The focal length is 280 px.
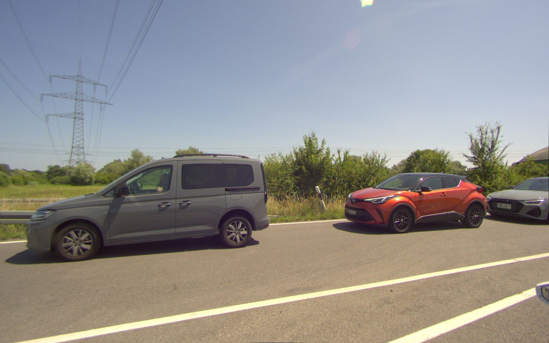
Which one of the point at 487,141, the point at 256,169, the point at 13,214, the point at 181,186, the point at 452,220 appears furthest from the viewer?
the point at 487,141

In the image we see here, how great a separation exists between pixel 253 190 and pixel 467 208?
6408 millimetres

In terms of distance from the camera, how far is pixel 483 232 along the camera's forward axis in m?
7.23

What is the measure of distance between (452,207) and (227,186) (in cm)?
640

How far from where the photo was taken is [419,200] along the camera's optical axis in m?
7.49

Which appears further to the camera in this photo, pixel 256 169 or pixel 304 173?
pixel 304 173

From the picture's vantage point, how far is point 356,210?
759 cm

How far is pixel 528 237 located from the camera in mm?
6584

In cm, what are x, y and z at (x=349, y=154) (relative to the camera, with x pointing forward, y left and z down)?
(2107, -547, -138)

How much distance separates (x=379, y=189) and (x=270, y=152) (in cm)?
1333

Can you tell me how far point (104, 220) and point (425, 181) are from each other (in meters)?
8.01

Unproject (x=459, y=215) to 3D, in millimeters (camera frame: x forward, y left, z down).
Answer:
(8028, -5225, 1149)

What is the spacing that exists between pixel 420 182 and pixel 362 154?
1266 centimetres

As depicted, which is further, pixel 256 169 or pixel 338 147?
pixel 338 147

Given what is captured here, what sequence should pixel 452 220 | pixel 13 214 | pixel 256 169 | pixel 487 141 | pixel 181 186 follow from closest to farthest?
pixel 181 186 → pixel 256 169 → pixel 13 214 → pixel 452 220 → pixel 487 141

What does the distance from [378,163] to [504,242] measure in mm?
14999

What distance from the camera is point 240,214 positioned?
5.86 m

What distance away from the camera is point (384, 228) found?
24.7 feet

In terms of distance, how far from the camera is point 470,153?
1642 cm

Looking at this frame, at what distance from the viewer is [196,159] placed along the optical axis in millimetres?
5643

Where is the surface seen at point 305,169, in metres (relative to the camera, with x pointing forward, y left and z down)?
(19.09, -1.95, -0.27)

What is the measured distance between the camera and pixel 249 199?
19.0 feet

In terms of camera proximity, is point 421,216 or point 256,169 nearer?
point 256,169
